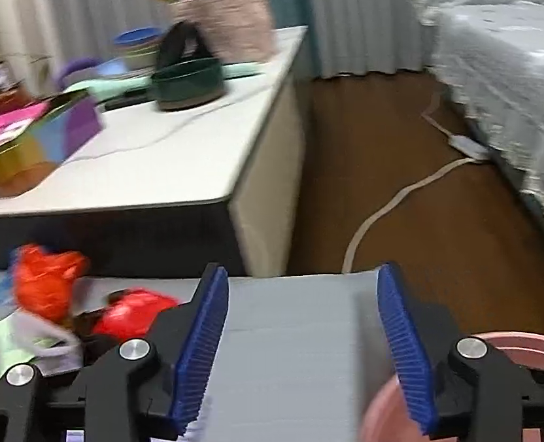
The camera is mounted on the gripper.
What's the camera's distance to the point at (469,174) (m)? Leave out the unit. 1.079
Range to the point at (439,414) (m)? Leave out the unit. 0.065
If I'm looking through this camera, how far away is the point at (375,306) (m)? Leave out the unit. 0.399
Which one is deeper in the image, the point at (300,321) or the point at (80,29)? point at (80,29)
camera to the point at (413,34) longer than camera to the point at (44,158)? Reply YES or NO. YES
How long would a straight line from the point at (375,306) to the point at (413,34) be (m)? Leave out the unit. 1.976
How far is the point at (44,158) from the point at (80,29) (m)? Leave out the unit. 2.095
